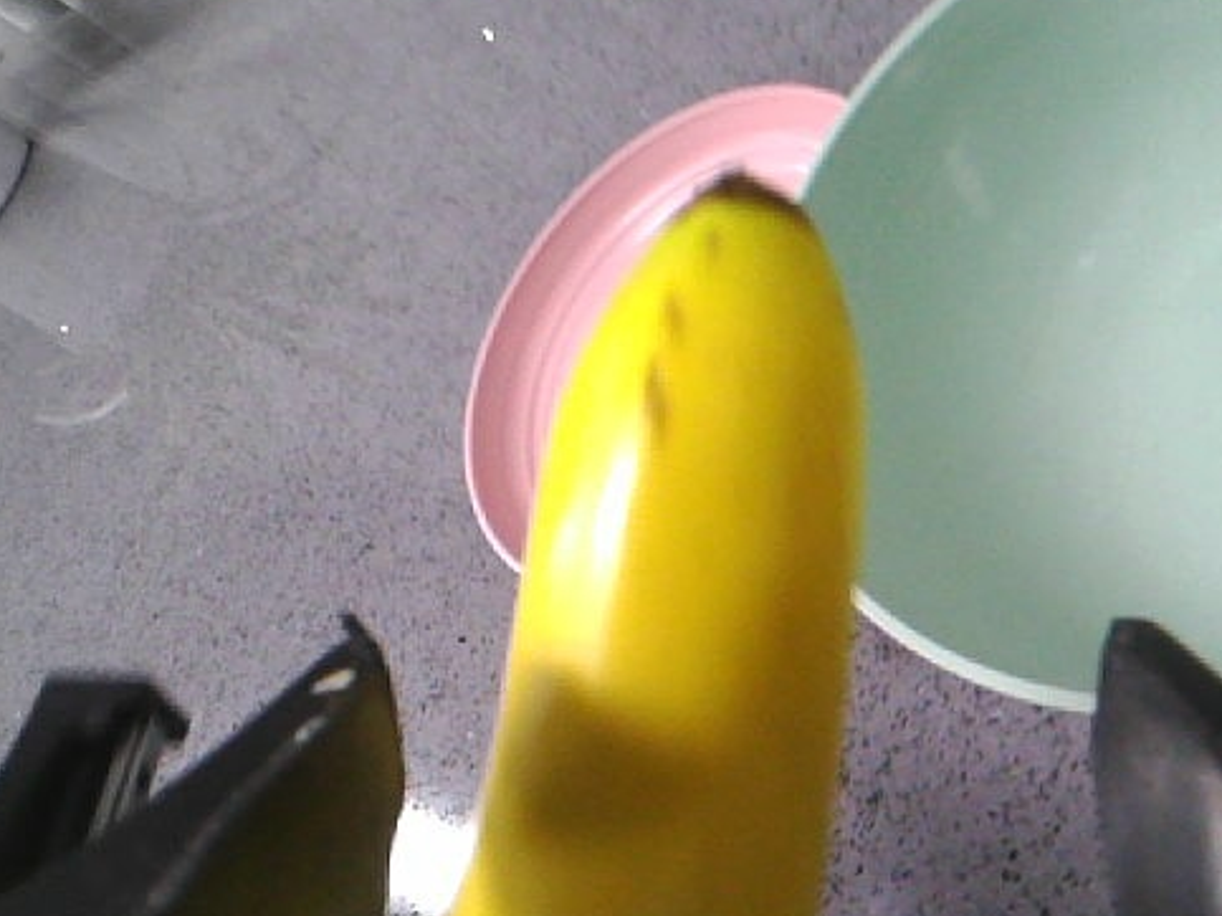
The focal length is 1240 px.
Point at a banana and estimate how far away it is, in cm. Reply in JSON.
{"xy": [654, 813], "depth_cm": 11.3}
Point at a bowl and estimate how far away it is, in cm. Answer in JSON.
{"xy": [1165, 206], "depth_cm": 32.6}
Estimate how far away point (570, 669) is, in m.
0.118
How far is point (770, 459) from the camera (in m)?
0.123
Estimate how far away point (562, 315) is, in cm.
50.3
